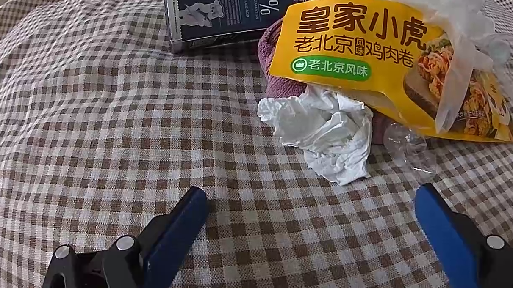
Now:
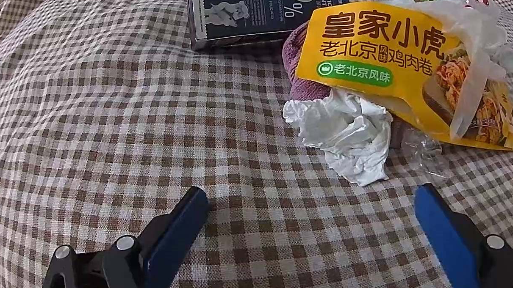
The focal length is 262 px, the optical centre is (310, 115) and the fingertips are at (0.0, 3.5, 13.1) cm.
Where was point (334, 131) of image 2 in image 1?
[311, 128]
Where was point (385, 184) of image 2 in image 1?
[367, 182]
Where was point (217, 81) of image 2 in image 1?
[194, 82]
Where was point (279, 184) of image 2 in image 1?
[255, 185]
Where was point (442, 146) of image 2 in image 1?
[428, 140]
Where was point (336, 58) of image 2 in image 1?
[310, 53]
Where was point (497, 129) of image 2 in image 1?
[486, 120]
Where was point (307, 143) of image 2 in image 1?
[284, 142]
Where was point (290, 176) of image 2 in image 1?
[267, 177]
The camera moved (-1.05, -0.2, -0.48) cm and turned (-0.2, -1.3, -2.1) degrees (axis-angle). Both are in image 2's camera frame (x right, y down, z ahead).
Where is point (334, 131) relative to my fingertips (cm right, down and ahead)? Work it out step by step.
Match in image 1: (311, 128)
Lens distortion: small
Without the rotation = (311, 128) rotated by (0.2, 1.3, 2.1) degrees = (316, 127)
Disparity in x = 316 - 334 = -18 px
Pixels from centre = 316 - 310 = 6 px
Depth = (focal length * move right - pixels from centre * move ahead) / disparity = (262 * (-1.05) - 6 * (-0.48)) / (-18) = (-275.1 - (-2.88)) / (-18) = -272.22 / (-18) = 15.1 cm
Right of the camera = (x - centre x) * depth / focal length = (334 - 310) * 15.1 / 262 = 1.4 cm
Down from the camera = (y - centre y) * depth / focal length = (131 - 115) * 15.1 / 262 = 0.9 cm
From the fingertips = (right, down, depth) - fingertips = (1.4, 0.9, 15.1) - (0.0, 3.5, 13.1) = (1.4, -2.6, 2.0) cm
Between the fingers? no
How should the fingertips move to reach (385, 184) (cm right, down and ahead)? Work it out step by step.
Match in image 1: (367, 182)
Lens distortion: too large to triangulate
Estimated depth: about 15.1 cm
Right of the camera: about 4.6 cm
Down from the camera: about 4.2 cm
From the fingertips = (right, down, depth) - fingertips = (4.6, 4.2, 15.1) - (0.0, 3.5, 13.1) = (4.6, 0.7, 2.0) cm
Between the fingers? no
